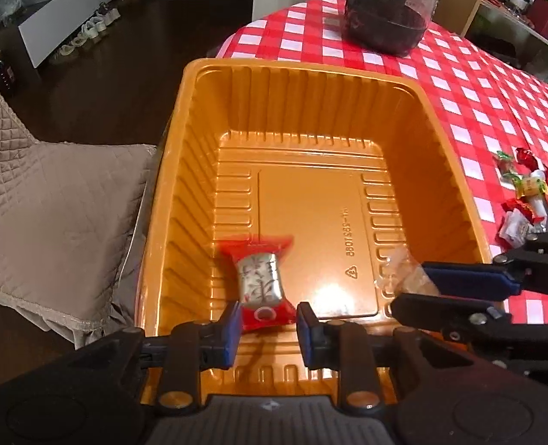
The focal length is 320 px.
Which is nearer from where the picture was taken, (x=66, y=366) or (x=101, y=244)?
(x=66, y=366)

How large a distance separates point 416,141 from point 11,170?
890 millimetres

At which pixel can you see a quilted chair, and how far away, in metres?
(21, 200), 0.589 metres

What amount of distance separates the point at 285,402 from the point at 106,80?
5.955 feet

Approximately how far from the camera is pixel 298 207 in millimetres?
260

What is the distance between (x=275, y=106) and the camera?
0.909ft

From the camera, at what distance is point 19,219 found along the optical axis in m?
0.56

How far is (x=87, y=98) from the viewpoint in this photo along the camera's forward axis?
1.34m

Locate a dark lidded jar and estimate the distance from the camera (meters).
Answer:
[386,20], 0.353 meters

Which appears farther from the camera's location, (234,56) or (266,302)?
(234,56)

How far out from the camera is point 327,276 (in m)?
0.23

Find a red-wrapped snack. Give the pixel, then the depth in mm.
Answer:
[259,281], 188 mm

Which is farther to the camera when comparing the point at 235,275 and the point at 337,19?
the point at 337,19

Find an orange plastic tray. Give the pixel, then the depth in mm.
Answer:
(441, 140), 230 mm

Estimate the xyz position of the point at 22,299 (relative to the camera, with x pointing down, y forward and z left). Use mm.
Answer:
(152, 486, 510)

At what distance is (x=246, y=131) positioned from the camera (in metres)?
0.29

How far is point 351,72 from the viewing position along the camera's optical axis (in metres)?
0.26

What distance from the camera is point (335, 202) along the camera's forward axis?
266 millimetres

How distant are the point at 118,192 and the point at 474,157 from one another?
0.64m

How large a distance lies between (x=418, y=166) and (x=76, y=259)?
60.2cm

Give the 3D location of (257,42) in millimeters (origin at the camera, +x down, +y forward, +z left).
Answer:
(-244, 382, 22)
